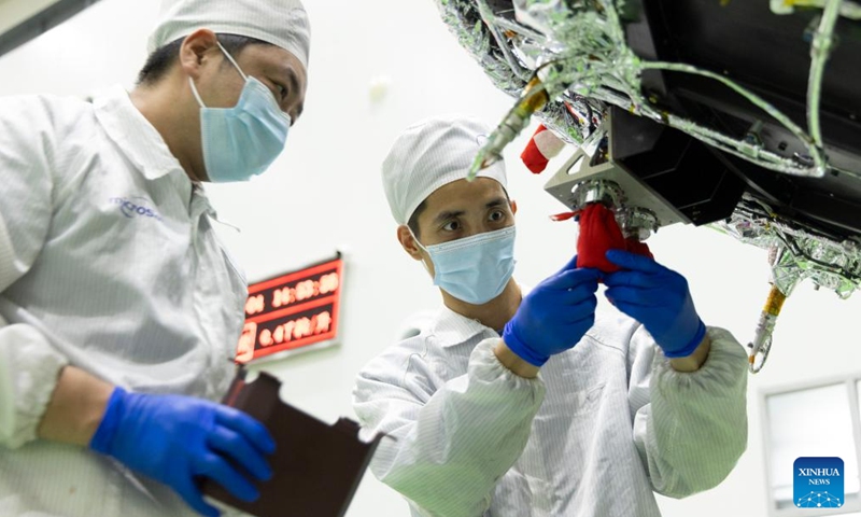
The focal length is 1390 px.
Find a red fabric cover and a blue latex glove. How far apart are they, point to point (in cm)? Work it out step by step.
Red fabric cover: pixel (603, 239), depth ≈ 192.1 cm
Blue latex glove: pixel (553, 315), depth ≈ 193.6 cm
Offset in the image plane ≈ 12.4 cm
Depth offset = 193.6 − 192.1 = 1.5 cm
Straight-line distance = √(offset in the image plane² + depth offset²) = √(12.4² + 1.5²) = 12.5 cm
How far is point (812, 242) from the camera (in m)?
1.997
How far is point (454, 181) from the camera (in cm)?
238.8
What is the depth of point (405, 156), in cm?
244.5
